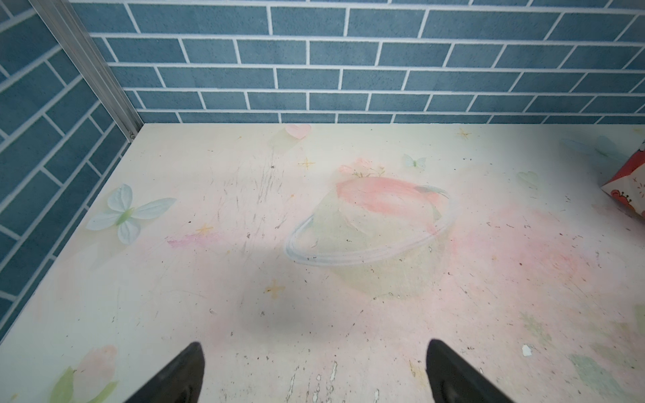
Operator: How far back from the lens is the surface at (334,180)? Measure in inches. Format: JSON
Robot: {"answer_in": 15}
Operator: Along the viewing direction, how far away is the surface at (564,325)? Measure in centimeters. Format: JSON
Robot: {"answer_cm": 26}
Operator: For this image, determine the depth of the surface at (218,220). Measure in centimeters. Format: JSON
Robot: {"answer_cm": 33}
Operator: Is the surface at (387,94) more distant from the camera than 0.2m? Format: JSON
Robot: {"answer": true}
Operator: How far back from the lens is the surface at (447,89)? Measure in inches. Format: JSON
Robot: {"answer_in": 17}
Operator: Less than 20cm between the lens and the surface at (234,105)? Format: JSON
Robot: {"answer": false}
